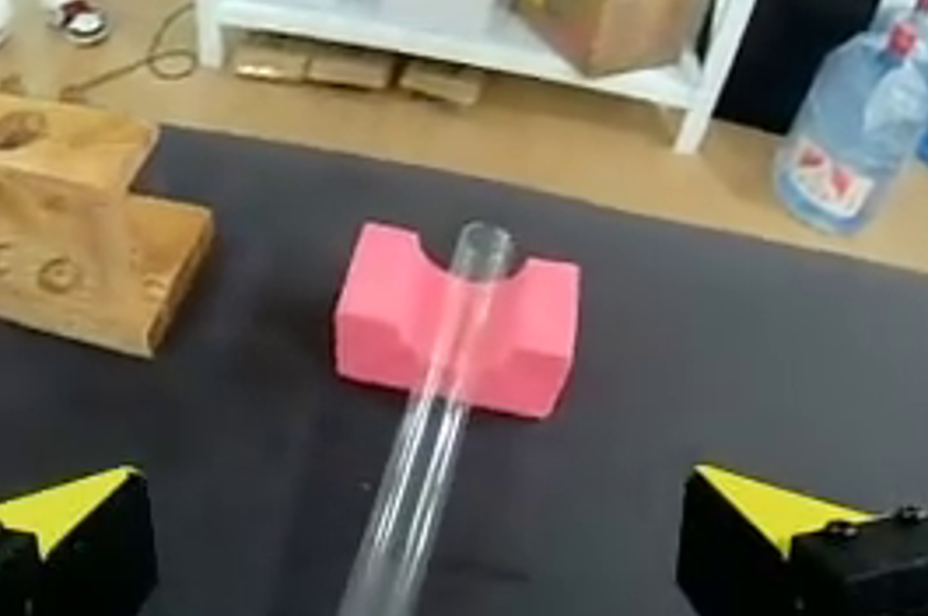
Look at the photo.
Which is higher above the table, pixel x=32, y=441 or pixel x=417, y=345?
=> Pixel x=417, y=345
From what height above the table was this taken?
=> 22.9 cm
